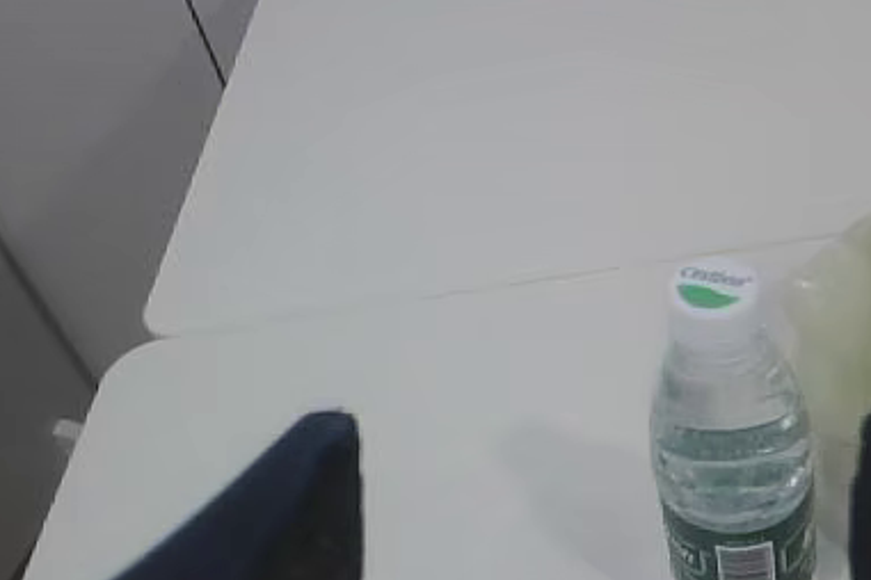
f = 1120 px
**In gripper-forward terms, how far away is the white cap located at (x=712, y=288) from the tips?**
About 8.7 inches.

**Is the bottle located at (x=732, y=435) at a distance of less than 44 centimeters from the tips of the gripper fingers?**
Yes

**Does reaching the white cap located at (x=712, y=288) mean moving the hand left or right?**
It's right for the white cap located at (x=712, y=288).

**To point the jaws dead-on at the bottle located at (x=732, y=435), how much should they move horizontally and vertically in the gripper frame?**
The sideways and vertical offset from the gripper's axis to the bottle located at (x=732, y=435) is 1.9 inches to the right and 5.6 inches down.

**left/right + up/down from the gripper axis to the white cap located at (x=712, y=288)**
Go 1.5 inches to the right and 3.3 inches down.

